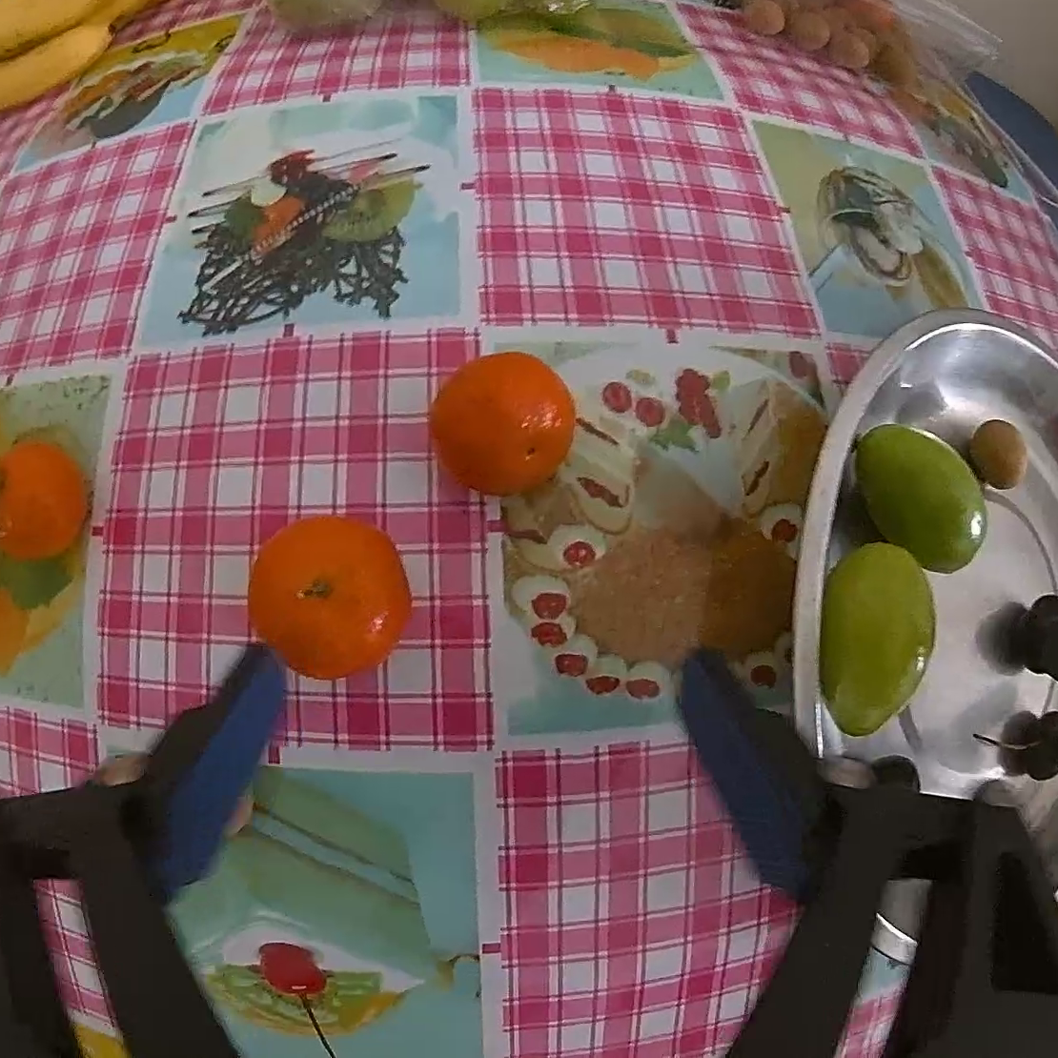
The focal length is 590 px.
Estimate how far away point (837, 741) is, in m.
0.140
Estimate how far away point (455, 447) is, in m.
0.139
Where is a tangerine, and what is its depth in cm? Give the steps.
Position in the image: (505, 415)
Endpoints: (438, 451), (570, 395)
Span in pixels = sqrt((570 - 438)**2 + (451 - 395)**2) = 143 px
Physical span ~ 3.5 cm
Depth = focal length * physical span / span in pixels = 590 * 3.5 / 143 = 14.4 cm
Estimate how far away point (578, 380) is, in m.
0.170
